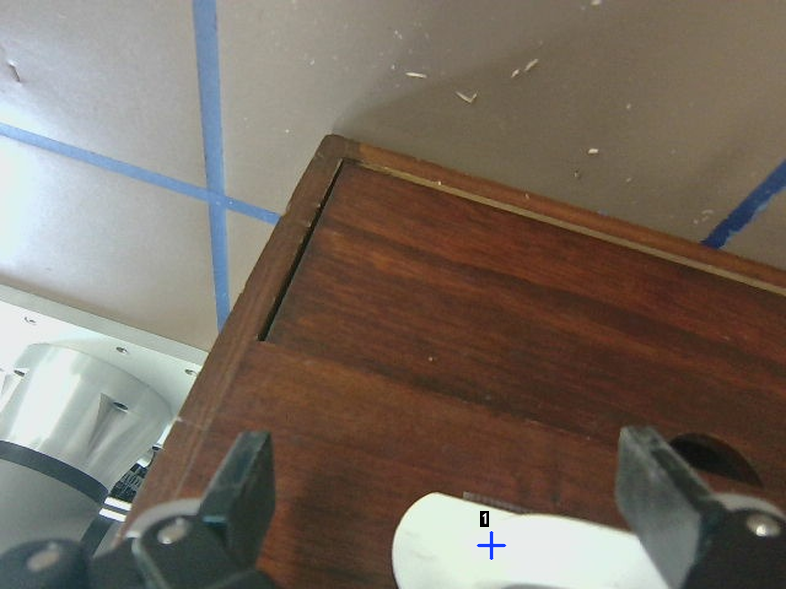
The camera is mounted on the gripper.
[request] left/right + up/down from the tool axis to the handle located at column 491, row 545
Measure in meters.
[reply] 0.015 m to the right, 0.039 m down.
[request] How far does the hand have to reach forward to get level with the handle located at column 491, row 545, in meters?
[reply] 0.006 m.
